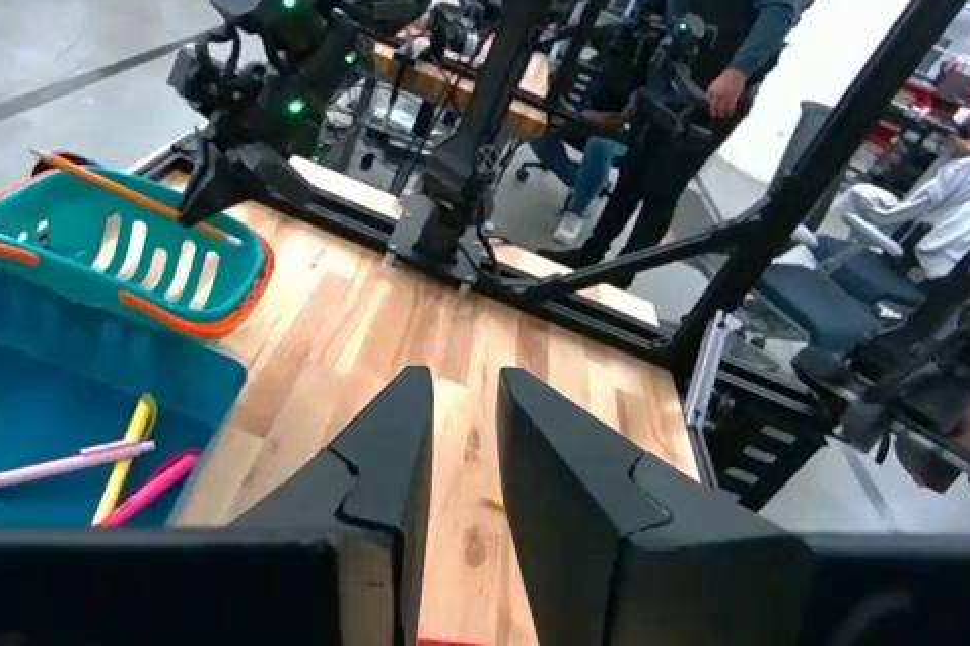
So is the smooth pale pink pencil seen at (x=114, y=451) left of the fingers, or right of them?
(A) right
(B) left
(B)
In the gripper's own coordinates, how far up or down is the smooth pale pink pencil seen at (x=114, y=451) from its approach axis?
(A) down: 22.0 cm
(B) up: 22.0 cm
(A)
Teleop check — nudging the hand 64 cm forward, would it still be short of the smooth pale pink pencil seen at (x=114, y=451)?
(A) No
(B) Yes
(A)
